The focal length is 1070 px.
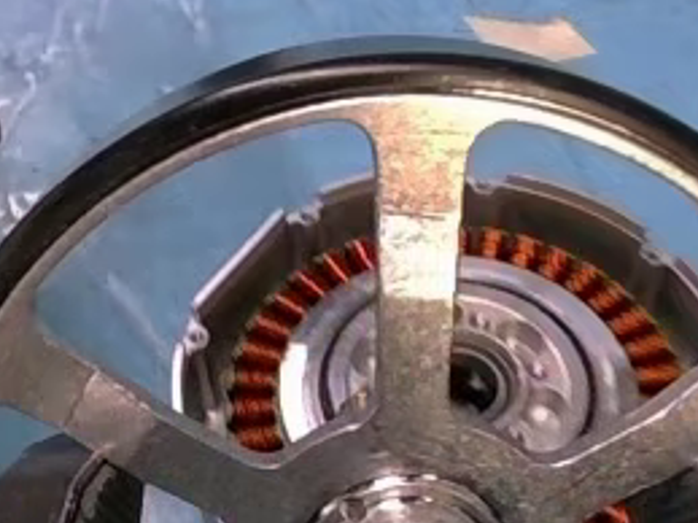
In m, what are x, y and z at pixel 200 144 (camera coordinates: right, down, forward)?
(-0.012, -0.009, 0.086)

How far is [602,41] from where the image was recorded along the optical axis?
11.45 inches

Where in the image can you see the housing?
(497,322)

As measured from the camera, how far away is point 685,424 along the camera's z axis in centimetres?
9.0

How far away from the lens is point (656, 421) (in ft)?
0.297

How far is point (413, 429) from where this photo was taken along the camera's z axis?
0.089m

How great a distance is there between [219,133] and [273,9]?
22.7 centimetres

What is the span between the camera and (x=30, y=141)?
0.865ft

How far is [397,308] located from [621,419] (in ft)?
0.072

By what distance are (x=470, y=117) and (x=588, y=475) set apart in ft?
0.105

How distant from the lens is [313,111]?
0.278ft

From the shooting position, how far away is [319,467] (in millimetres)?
89

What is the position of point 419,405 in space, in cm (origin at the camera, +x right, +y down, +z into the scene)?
(0.6, 1.2, 8.9)

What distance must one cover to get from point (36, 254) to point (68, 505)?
0.022m

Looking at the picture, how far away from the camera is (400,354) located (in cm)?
8.8
